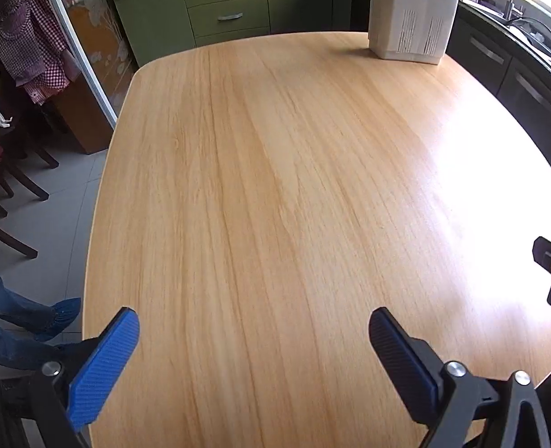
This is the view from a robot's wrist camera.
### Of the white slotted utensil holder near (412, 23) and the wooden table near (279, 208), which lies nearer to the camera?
the wooden table

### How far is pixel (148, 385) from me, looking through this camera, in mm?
~151 mm

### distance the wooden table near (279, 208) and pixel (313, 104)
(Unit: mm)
~150 mm

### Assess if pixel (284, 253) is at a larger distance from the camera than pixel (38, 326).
no

